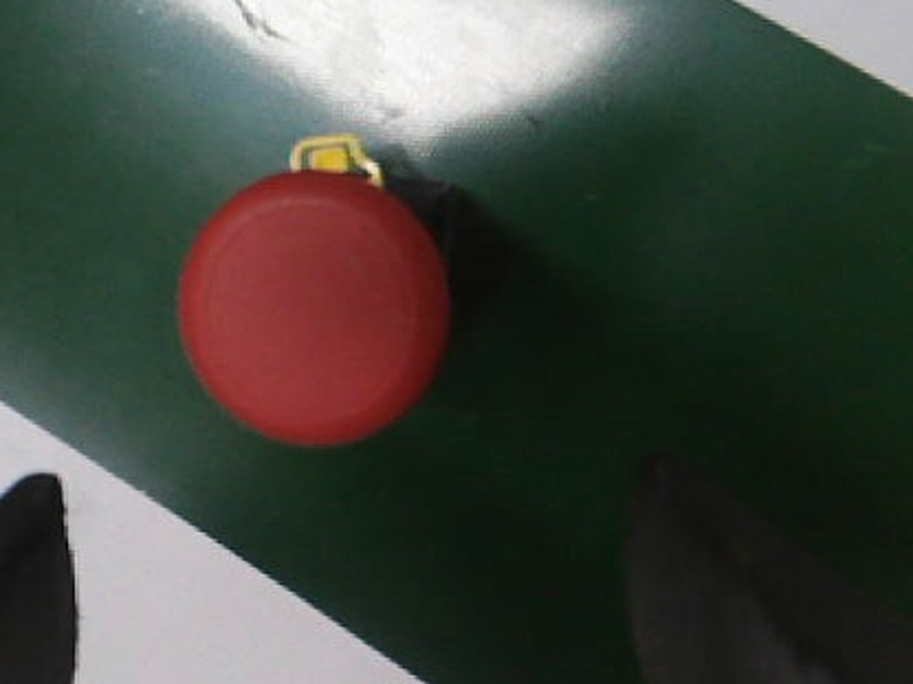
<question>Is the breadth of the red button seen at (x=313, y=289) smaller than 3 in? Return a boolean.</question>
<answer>True</answer>
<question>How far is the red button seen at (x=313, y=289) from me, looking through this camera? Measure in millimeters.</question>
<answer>140 mm</answer>
